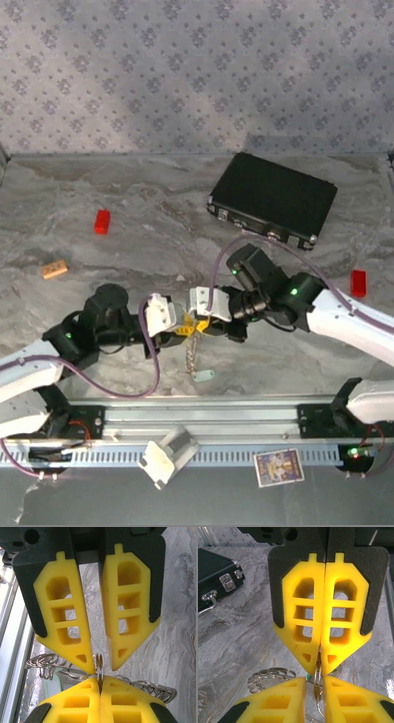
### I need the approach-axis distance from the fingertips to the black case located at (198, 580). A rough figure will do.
Roughly 11 inches

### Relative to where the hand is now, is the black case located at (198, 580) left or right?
Left

